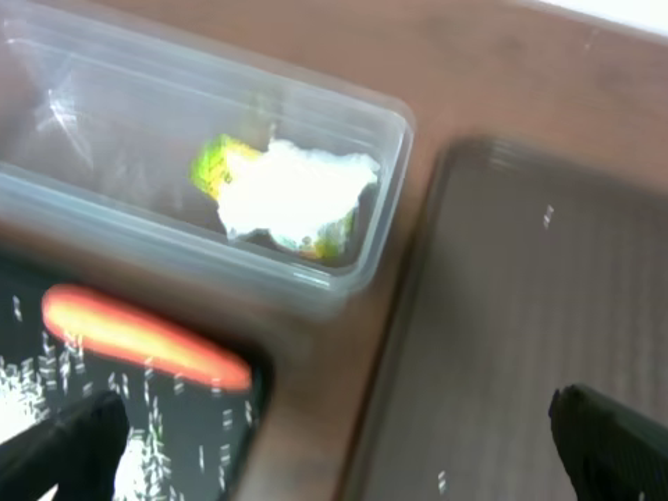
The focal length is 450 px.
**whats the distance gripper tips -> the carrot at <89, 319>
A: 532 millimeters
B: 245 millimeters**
B

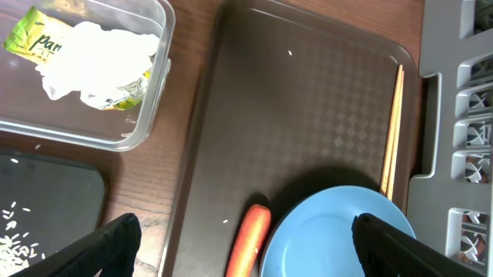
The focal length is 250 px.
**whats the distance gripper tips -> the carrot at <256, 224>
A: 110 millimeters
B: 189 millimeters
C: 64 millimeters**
B

